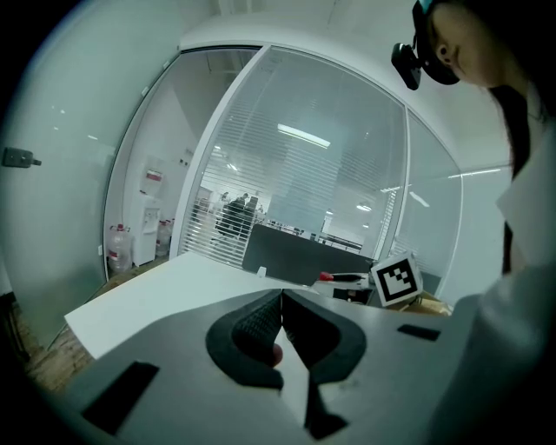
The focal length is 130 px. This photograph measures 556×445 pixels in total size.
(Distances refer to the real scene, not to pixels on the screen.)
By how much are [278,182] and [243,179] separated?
0.184 metres

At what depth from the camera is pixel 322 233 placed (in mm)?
713

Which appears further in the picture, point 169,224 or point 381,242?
point 169,224

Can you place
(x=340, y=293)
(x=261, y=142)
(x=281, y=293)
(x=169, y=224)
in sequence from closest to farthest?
1. (x=281, y=293)
2. (x=340, y=293)
3. (x=261, y=142)
4. (x=169, y=224)

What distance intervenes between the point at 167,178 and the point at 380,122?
8.200 feet

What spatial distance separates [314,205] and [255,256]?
1.332 ft

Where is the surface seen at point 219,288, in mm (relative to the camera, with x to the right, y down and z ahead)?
(-223, 236, 429)

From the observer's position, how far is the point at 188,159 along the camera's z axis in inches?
72.55

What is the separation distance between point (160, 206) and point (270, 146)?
1659mm

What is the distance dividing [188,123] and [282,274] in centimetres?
243.3

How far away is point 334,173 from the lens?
0.683m

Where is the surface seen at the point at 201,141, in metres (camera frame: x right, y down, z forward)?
(-0.417, -0.445, 0.571)

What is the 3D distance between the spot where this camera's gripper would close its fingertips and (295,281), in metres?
0.591

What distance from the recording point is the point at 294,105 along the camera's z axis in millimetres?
621

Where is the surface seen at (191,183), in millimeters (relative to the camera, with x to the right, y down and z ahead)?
(-456, -209, 585)

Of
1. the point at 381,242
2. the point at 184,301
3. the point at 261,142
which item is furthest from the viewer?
the point at 381,242

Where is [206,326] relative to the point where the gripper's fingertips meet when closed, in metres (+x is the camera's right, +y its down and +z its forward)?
(-0.043, -0.004, -0.062)

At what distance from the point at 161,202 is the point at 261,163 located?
159.9 cm

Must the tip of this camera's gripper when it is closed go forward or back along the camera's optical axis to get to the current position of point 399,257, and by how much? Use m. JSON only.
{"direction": "forward", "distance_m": 0.043}

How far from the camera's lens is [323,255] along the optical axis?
2.110 ft

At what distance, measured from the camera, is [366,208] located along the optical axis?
0.710 m

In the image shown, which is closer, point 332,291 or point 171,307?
point 332,291

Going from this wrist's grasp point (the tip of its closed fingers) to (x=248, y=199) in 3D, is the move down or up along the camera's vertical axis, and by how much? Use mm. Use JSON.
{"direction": "up", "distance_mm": 183}

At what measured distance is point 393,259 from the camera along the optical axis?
15.7cm

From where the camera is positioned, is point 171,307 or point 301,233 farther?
point 301,233

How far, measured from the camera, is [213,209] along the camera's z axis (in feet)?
2.128

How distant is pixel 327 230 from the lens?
2.340 feet
